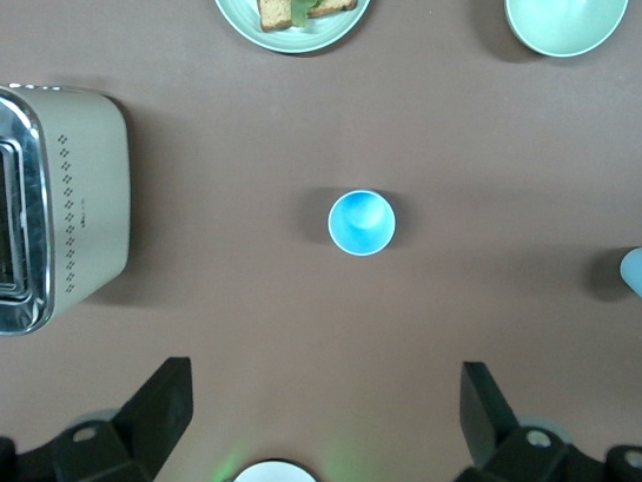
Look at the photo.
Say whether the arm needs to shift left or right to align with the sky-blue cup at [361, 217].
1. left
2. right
2
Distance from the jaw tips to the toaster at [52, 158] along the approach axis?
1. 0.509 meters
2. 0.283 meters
2
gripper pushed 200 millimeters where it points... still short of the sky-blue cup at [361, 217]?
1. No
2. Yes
2
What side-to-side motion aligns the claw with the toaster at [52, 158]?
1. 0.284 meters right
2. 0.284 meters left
2
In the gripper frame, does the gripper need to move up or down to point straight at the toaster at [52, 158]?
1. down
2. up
2
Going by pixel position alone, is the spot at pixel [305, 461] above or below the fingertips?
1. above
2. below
2
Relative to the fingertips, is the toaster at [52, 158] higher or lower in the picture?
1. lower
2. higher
2
